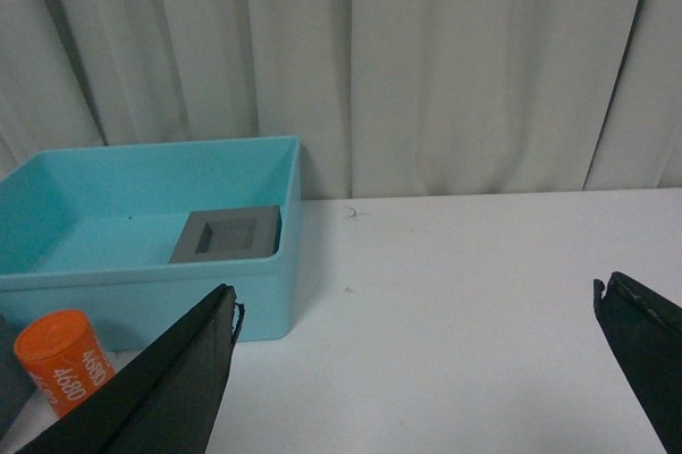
Operator: How far away from the fingertips is the orange can?
(1) 0.858 m
(2) 0.521 m
(3) 0.316 m
(4) 0.192 m
Robot: (3) 0.316 m
